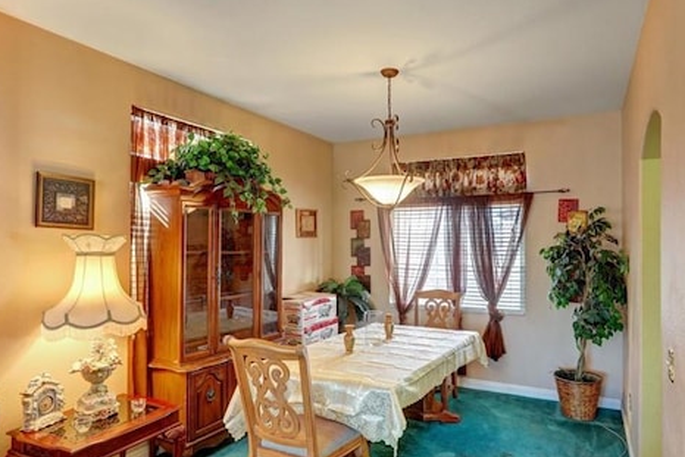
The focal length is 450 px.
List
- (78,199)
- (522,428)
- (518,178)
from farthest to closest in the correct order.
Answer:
(518,178) → (522,428) → (78,199)

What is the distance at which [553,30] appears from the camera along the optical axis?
7.76ft

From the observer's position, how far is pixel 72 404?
2.78m

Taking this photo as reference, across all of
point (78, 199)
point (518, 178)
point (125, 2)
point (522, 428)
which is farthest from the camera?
point (518, 178)

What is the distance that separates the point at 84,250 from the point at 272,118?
2239mm

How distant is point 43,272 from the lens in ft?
8.69

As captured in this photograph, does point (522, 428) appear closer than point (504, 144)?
Yes

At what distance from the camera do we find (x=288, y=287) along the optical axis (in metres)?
4.51

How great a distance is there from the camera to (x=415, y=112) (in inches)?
155

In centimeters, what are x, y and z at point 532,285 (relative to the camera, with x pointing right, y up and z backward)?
(182, -55, -409)

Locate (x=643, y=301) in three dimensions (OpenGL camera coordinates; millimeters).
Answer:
(1775, -433, -2468)

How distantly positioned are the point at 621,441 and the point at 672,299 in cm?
215

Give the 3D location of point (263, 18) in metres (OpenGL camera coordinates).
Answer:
(-0.40, 1.10, -2.41)

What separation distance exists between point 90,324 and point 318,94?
2240mm

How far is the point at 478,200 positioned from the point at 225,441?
301cm

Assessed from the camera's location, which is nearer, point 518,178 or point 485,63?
point 485,63

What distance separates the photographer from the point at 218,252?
3.20 meters

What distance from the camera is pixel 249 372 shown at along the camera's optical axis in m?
2.28

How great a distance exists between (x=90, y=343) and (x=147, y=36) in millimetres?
1863

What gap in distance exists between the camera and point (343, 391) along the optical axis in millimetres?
2319

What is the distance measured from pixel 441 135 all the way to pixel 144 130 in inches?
109

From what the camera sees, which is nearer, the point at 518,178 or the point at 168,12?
the point at 168,12

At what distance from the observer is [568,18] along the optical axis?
2236 mm
